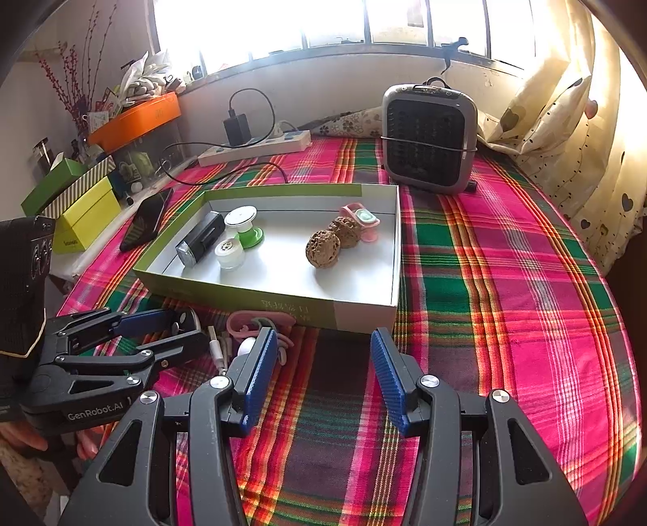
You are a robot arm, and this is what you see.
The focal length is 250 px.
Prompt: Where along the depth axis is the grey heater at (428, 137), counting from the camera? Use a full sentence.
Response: Looking through the camera, the grey heater at (428, 137) is about 23.7cm away.

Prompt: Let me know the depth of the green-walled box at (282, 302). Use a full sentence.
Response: From the viewpoint of this photo, the green-walled box at (282, 302) is 15.8cm away.

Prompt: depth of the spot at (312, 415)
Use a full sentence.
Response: The distance from the camera to the spot at (312, 415) comes out to 13.3cm.

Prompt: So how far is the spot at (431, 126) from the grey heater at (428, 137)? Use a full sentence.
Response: A string stretched from the spot at (431, 126) to the grey heater at (428, 137) would measure 1.5cm.

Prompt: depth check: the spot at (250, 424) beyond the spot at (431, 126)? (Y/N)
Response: N.

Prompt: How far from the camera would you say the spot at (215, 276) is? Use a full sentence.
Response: The distance from the camera to the spot at (215, 276) comes out to 22.4cm.

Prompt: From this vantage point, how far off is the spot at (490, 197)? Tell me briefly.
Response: The depth of the spot at (490, 197) is 27.2cm.

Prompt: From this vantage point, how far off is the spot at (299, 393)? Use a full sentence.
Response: The z-distance from the camera to the spot at (299, 393) is 14.4cm.

